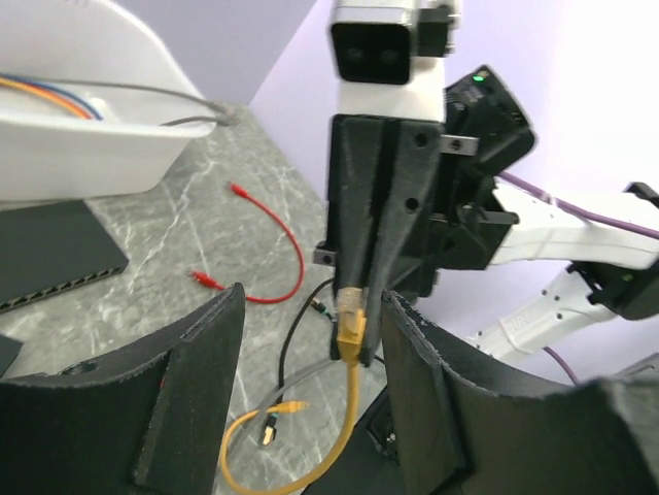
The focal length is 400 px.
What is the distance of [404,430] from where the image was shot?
0.106 meters

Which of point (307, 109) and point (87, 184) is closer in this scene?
point (87, 184)

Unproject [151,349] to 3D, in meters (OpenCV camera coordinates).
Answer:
(-0.038, 0.021, 0.086)

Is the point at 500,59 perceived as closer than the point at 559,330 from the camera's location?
No

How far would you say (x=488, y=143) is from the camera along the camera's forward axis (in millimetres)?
272

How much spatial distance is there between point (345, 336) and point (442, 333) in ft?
0.241

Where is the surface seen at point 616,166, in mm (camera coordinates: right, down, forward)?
(478, -138, 660)

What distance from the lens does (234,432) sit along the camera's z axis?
448 mm

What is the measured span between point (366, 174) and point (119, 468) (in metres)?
0.167

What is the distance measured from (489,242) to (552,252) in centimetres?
8.4

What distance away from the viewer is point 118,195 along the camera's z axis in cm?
55.4

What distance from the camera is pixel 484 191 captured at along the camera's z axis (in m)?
0.308

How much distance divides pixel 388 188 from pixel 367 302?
6.1cm

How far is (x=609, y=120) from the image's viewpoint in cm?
65.4

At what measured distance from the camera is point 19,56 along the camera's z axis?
0.544 m

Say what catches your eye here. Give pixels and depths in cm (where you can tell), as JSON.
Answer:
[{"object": "switch", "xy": [51, 248], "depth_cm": 41.9}, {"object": "plug", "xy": [352, 315], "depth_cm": 17.0}, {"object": "red cable", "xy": [300, 262]}, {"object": "yellow cable", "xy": [352, 399]}]

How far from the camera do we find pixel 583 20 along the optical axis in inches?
25.40

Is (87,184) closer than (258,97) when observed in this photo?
Yes
